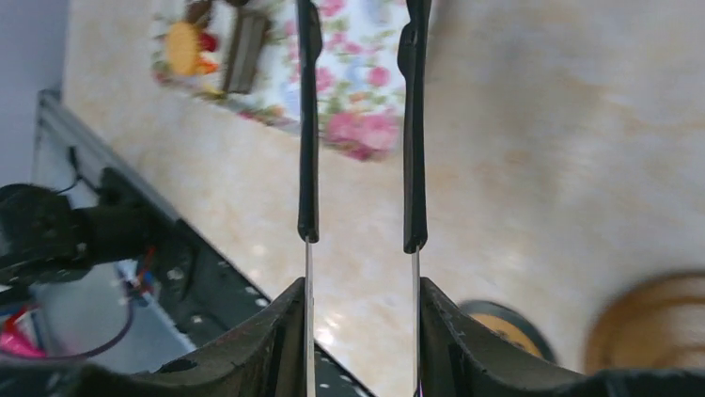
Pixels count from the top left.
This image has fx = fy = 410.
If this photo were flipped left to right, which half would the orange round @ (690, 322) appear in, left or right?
left
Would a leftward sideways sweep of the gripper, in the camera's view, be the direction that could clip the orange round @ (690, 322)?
no
